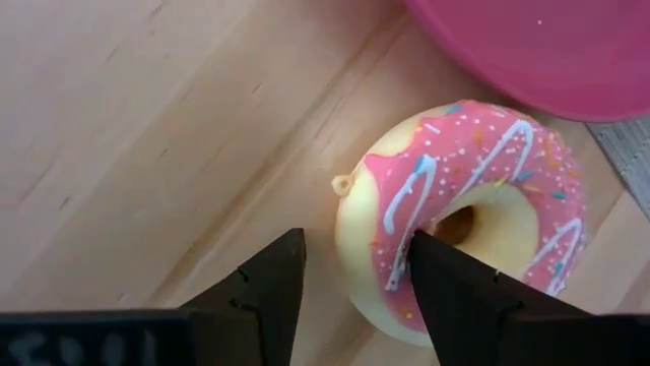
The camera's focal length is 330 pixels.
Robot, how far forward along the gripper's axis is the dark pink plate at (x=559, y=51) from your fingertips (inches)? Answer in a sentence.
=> The axial distance from the jaws to the dark pink plate at (x=559, y=51) is 1 in.
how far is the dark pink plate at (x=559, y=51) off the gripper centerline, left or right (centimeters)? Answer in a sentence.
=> To line the gripper up with the dark pink plate at (x=559, y=51), it needs to move 7 cm to the right.
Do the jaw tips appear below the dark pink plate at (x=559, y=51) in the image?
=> Yes.
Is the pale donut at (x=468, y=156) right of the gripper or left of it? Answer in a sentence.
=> Relative to the end effector, the pale donut at (x=468, y=156) falls on the right.
